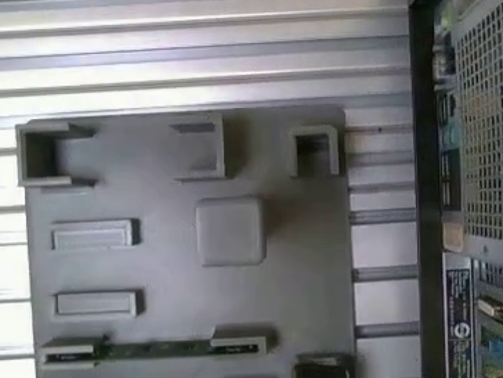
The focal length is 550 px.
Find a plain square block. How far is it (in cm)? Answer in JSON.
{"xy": [228, 222], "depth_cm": 22.9}
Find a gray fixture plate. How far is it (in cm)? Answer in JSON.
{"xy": [296, 294], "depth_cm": 36.9}
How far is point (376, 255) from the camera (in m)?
0.38
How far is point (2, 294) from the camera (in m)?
0.38
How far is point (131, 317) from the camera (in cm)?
35.7
